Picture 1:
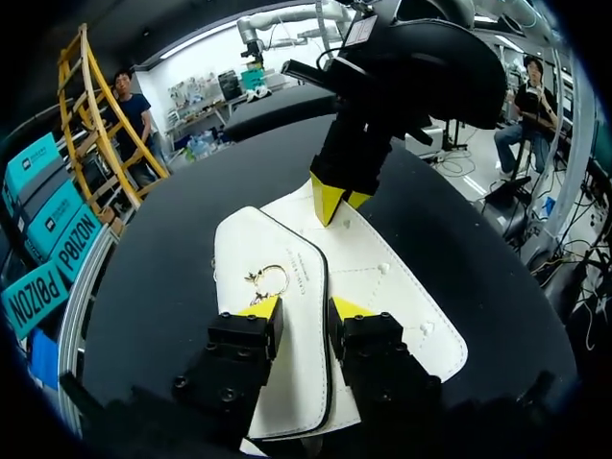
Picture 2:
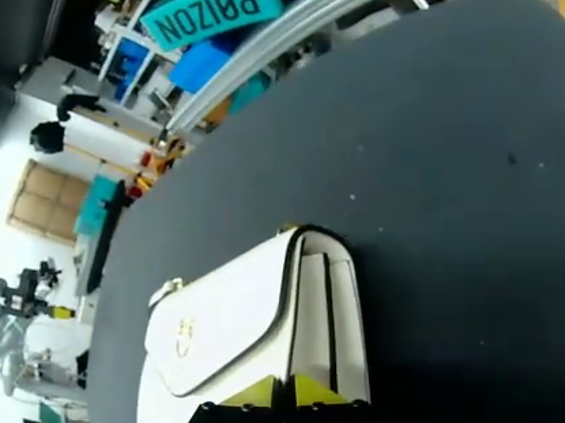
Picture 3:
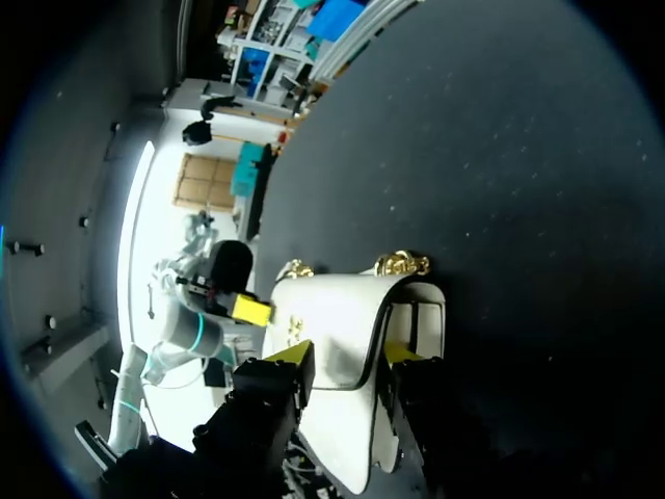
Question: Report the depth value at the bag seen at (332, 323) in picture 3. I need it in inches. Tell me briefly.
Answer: 5.2 inches, roughly.

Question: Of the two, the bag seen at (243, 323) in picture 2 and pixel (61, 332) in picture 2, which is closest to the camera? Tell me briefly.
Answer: Pretty sure it's the bag seen at (243, 323) in picture 2.

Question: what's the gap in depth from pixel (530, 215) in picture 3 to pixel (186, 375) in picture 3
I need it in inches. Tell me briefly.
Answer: Looks like 83.7 inches.

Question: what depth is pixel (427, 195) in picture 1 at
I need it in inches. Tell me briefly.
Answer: Roughly 9.2 inches from the viewpoint.

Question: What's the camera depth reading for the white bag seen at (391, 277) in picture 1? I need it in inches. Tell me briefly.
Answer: About 4.9 inches.

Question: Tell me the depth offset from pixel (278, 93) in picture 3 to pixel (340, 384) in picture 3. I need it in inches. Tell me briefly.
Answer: Approximately -96.9 inches.

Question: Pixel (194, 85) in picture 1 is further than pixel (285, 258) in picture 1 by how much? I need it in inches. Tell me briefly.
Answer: 123.6 inches behind.

